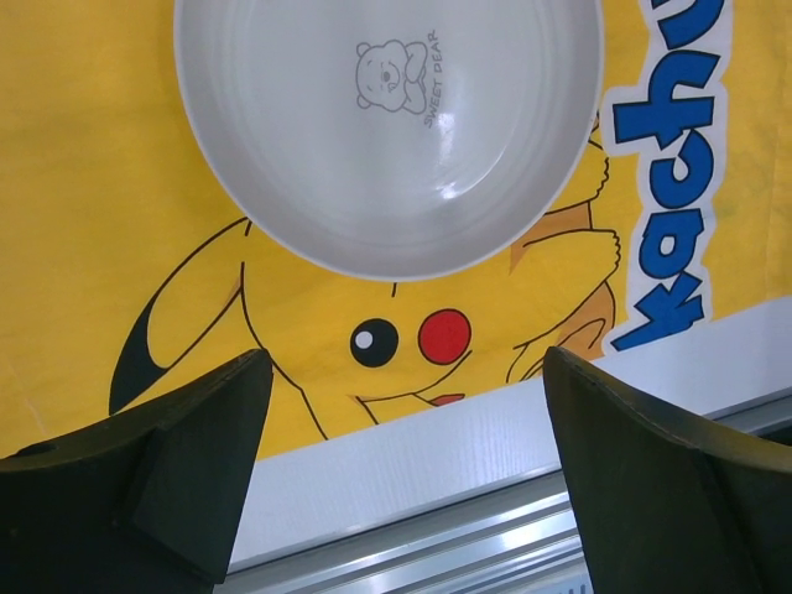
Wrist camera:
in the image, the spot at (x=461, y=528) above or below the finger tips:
below
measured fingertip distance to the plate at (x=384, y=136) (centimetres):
14
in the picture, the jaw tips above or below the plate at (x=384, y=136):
below
